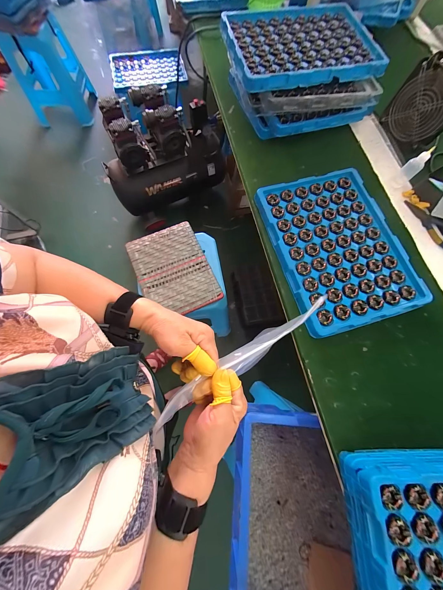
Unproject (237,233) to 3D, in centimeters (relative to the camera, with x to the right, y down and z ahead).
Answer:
(9.6, -38.3, 130.7)

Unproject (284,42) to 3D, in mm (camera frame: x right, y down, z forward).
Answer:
(166, -673, 552)

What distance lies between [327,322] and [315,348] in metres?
0.057

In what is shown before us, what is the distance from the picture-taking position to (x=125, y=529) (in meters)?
0.162

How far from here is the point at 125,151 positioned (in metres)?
0.867

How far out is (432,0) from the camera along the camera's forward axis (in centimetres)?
78.3

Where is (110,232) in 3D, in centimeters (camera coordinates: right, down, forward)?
(-70.1, -40.2, 132.0)

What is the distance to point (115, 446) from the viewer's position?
19.0 cm

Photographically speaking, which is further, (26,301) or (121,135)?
(121,135)

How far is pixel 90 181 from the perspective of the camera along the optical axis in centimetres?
140.5

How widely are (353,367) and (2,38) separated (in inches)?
88.41

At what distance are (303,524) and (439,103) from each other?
107.9cm

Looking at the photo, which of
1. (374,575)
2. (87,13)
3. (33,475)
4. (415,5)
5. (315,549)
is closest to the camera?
(33,475)

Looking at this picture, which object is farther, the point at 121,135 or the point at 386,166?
the point at 121,135

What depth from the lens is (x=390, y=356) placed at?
1.480 ft

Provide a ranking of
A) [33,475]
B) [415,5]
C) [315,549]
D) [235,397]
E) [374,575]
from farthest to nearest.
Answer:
1. [415,5]
2. [315,549]
3. [374,575]
4. [235,397]
5. [33,475]

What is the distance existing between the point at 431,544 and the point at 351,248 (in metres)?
0.489

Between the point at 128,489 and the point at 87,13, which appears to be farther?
the point at 87,13

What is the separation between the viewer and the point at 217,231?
133.1cm

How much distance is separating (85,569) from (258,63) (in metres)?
0.871

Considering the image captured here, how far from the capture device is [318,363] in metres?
0.440

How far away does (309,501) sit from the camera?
566 millimetres

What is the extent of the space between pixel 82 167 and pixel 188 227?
1207 millimetres
